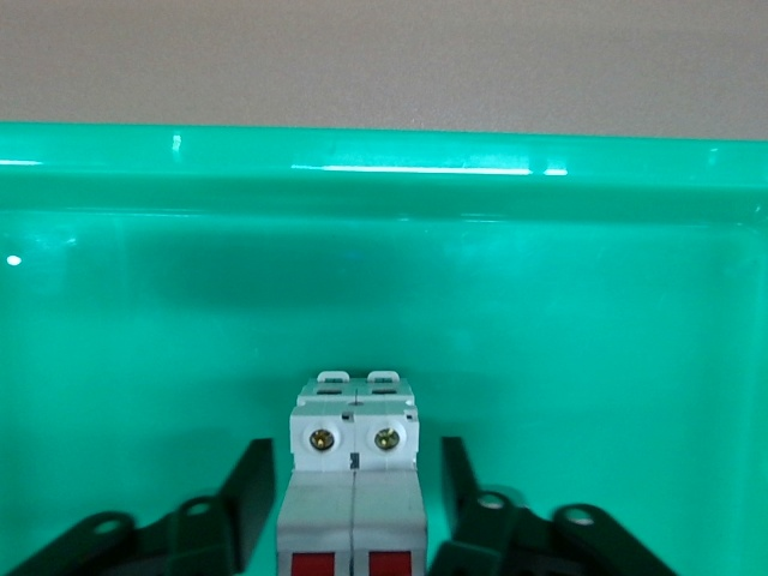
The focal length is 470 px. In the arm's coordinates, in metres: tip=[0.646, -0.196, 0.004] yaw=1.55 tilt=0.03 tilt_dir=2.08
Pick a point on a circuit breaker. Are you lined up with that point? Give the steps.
Circuit breaker: pixel (357, 438)
Going straight down, the gripper lands at: (356, 458)
Offset right in the picture ≈ 0.002 m
Offset up in the picture ≈ 0.021 m
Picture right, in the arm's axes = (cos(yaw), sin(yaw)) = (cos(1.55), sin(1.55)) = (0.021, 1.000)
Picture up, in the arm's axes = (-sin(yaw), cos(yaw)) = (-1.000, 0.021)
Move = offset right × picture right + offset up × picture up = 0.002 × (0.021, 1.000) + 0.021 × (-1.000, 0.021) = (-0.021, 0.002) m
Goal = tip + move = (0.646, -0.196) + (-0.021, 0.002) = (0.625, -0.194) m
Length of the move = √((-0.021)² + 0.002²) = 0.021 m
Lined up (within 0.02 m)? 0.021 ≥ 0.02, so no
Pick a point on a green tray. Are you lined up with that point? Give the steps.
Green tray: pixel (384, 168)
Going straight down, the gripper lands at: (356, 458)
Offset right in the picture ≈ 0.010 m
Offset up in the picture ≈ 0.097 m
Picture right, in the arm's axes = (cos(yaw), sin(yaw)) = (cos(1.55), sin(1.55)) = (0.021, 1.000)
Picture up, in the arm's axes = (-sin(yaw), cos(yaw)) = (-1.000, 0.021)
Move = offset right × picture right + offset up × picture up = 0.010 × (0.021, 1.000) + 0.097 × (-1.000, 0.021) = (-0.097, 0.012) m
Goal = tip + move = (0.646, -0.196) + (-0.097, 0.012) = (0.549, -0.184) m
Length of the move = √((-0.097)² + 0.012²) = 0.098 m
Lined up (within 0.02 m)? 0.098 ≥ 0.02, so no
